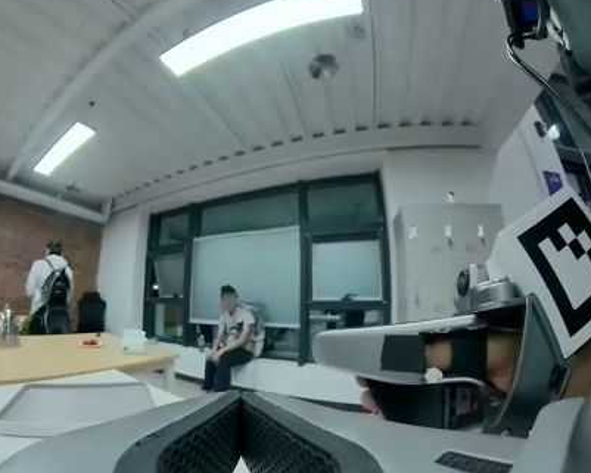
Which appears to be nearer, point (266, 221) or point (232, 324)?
point (232, 324)

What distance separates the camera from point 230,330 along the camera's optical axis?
2259 millimetres

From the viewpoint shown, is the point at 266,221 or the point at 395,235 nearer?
the point at 395,235

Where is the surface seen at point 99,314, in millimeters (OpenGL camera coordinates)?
(-3378, -1260, -2746)

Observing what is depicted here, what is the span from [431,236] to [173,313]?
3.54m

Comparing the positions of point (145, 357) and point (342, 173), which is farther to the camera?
point (342, 173)

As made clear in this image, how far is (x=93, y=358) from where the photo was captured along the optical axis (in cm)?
68.5

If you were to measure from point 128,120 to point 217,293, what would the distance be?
8.082 feet

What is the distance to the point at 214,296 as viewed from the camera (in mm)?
2931

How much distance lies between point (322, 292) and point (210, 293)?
157.8 centimetres

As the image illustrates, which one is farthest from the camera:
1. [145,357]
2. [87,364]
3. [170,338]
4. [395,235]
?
[170,338]

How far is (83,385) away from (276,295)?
96.28 inches

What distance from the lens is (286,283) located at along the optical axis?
2772 millimetres

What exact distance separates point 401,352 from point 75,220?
15.848ft

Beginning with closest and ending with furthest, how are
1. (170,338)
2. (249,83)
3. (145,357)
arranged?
(145,357) → (249,83) → (170,338)

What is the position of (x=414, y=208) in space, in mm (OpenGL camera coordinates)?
(1012, 257, -1916)

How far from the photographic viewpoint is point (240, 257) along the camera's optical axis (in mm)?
3005

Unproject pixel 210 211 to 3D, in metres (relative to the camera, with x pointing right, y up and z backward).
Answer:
(-1.334, 0.436, -3.414)

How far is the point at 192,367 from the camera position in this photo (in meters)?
2.48

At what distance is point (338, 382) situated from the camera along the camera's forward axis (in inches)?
84.82

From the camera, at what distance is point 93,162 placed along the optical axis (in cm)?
232.8

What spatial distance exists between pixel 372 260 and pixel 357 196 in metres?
0.83

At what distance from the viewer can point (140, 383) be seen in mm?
488
